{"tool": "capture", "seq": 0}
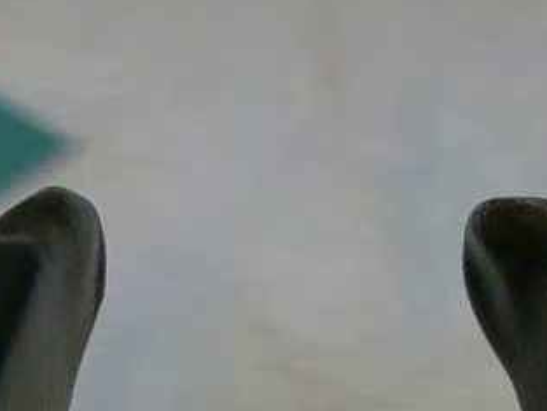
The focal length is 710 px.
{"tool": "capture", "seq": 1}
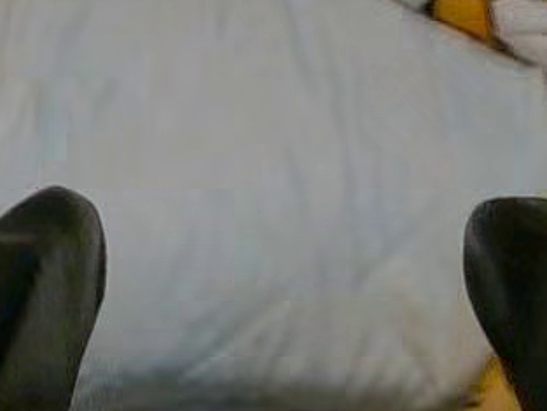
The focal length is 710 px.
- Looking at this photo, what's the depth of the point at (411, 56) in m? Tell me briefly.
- It's roughly 0.597 m from the lens.
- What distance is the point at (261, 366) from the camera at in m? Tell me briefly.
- Roughly 0.382 m from the viewpoint.
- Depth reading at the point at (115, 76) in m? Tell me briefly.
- That's 0.513 m.
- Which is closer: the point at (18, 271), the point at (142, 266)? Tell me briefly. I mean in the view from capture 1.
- The point at (18, 271) is closer to the camera.
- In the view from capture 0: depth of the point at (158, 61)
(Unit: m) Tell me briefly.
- Looks like 0.447 m.
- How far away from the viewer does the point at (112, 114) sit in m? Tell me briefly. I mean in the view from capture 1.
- I'd estimate 0.475 m.
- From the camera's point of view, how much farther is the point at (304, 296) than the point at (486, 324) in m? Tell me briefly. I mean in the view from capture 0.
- Just about 0.213 m.
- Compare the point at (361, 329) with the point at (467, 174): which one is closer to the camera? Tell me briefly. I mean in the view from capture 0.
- the point at (361, 329)
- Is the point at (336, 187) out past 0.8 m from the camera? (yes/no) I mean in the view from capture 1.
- no
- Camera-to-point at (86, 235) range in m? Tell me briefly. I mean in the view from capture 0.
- The point at (86, 235) sits about 0.095 m away.
